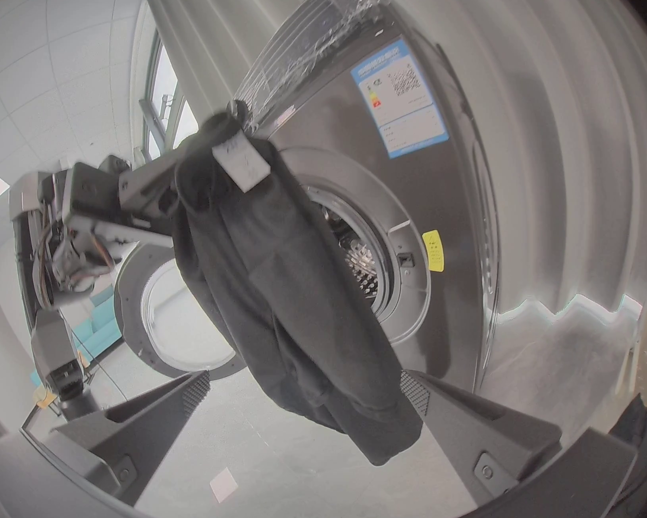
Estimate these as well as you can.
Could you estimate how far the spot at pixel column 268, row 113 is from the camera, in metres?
0.272 metres

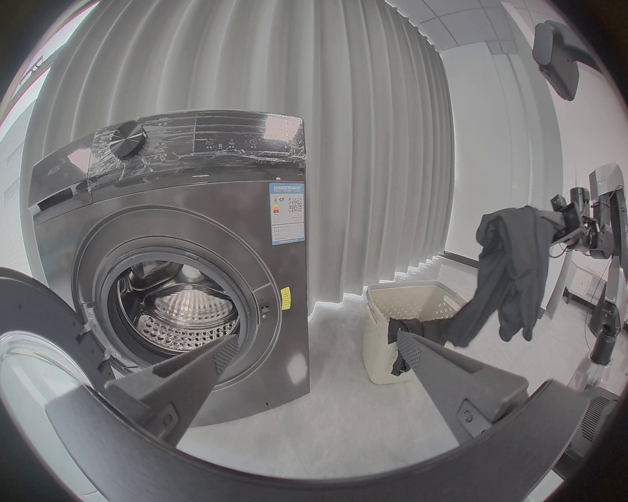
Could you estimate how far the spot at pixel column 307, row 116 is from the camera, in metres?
0.633 metres

